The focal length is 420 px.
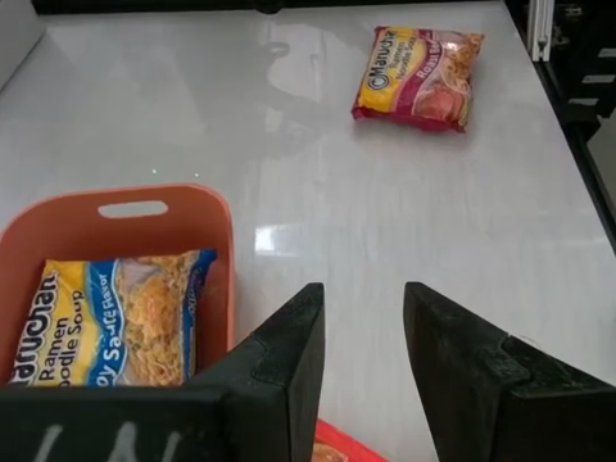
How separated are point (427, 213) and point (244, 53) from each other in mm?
283

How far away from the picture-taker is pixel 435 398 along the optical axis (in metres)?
0.083

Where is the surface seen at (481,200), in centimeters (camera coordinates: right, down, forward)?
(15.0, -2.6, 35.1)

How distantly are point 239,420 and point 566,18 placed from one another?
0.666 meters

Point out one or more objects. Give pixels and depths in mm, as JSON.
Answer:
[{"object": "orange tray", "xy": [135, 225], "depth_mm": 300}]

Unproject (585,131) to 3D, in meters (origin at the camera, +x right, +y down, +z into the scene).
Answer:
(0.281, -0.101, 0.405)

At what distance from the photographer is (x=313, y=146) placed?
15.49 inches

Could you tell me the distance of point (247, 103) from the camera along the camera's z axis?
43.0 centimetres

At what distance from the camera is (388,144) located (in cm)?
39.0

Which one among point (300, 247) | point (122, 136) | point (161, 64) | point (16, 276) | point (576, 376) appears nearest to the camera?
point (576, 376)

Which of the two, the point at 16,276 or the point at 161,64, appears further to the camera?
the point at 161,64

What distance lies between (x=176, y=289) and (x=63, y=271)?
0.255 feet

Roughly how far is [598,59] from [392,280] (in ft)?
1.632

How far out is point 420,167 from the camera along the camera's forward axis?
1.228ft

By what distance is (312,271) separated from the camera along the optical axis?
12.86 inches

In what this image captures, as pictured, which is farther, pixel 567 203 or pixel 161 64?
pixel 161 64

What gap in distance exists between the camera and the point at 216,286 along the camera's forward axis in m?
0.294

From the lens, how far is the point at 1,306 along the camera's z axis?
0.838 ft
